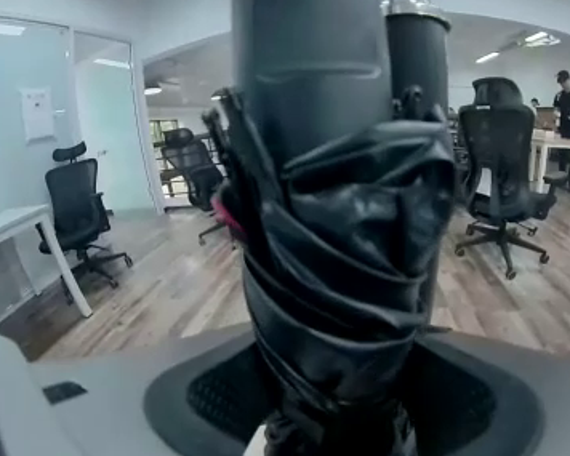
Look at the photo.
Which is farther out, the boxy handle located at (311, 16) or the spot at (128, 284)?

spot at (128, 284)

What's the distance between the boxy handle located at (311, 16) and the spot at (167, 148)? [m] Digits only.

2.59

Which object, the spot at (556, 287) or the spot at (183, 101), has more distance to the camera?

spot at (183, 101)

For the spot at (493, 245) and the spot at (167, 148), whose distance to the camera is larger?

spot at (167, 148)

